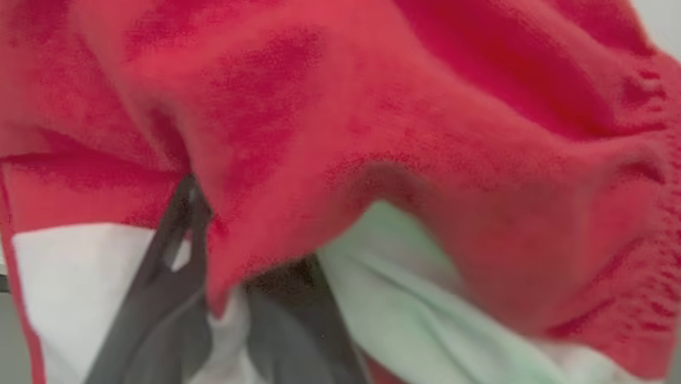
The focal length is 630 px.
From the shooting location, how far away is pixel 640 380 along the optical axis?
91mm

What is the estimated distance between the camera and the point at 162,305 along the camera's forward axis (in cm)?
7.6

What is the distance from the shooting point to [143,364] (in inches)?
2.67

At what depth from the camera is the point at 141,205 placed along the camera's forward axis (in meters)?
0.095

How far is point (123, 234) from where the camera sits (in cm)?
9.4
